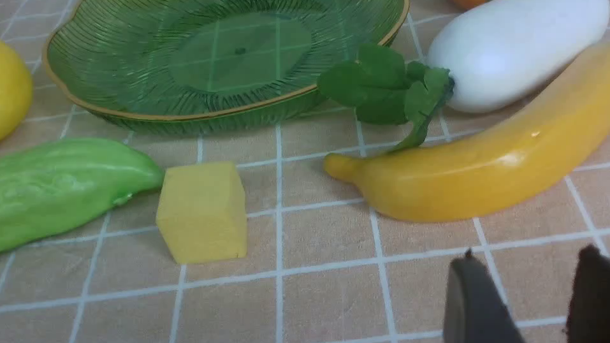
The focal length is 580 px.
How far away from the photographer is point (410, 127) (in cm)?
33.5

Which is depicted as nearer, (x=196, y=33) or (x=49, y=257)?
(x=49, y=257)

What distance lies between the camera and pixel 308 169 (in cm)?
32.4

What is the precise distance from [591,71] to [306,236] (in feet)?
0.534

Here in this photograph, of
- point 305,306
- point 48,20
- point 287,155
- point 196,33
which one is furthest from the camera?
point 48,20

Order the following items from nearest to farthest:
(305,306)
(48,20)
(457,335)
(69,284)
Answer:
(457,335) < (305,306) < (69,284) < (48,20)

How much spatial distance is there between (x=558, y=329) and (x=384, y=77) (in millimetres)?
142

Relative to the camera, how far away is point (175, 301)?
10.85 inches

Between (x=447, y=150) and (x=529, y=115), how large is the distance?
42mm

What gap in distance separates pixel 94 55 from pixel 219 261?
22.1cm

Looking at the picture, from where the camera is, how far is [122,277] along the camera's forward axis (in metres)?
0.291

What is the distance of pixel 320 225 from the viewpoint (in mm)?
294

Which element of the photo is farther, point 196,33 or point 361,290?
point 196,33

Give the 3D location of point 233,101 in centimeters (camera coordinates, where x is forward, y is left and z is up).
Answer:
(38.3, 4.7, 4.7)

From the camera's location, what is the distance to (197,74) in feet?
1.359

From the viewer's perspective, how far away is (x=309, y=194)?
0.311 metres

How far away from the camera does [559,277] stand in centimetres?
25.2

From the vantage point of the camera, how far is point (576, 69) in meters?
0.295

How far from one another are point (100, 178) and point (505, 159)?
0.199 metres

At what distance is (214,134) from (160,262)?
0.317ft

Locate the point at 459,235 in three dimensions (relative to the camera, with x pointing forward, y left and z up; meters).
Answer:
(0.276, -0.074, -0.030)

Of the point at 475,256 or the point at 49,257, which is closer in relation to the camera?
the point at 475,256

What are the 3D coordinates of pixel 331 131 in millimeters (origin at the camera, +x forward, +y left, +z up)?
(345, -16, 24)
